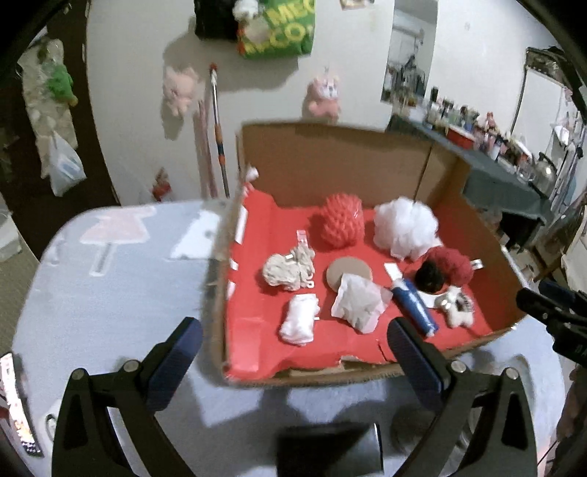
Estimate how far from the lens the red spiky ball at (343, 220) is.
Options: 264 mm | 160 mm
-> 264 mm
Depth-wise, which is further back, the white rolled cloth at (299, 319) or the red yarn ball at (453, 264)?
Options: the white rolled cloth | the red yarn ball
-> the red yarn ball
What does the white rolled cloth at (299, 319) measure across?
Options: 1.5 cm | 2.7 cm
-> 2.7 cm
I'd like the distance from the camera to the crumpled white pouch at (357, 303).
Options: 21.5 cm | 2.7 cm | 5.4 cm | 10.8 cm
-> 21.5 cm
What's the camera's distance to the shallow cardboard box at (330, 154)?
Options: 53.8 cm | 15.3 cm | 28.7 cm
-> 28.7 cm
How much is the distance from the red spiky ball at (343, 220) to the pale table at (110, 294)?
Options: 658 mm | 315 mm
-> 315 mm
